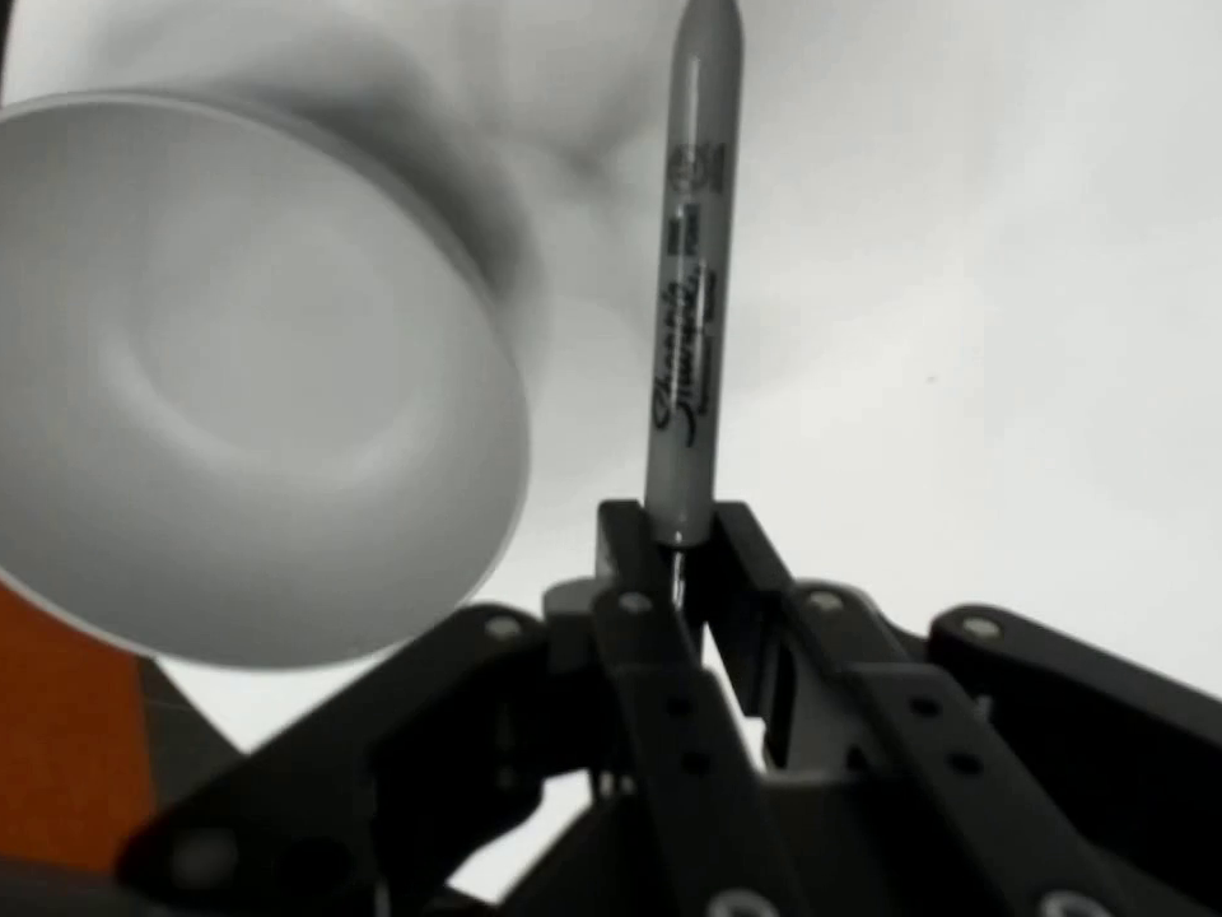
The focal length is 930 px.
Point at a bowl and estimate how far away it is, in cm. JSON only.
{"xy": [227, 382], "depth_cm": 30.3}
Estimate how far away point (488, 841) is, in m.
0.12
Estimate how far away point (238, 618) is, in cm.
29.2
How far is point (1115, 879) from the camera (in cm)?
7.3
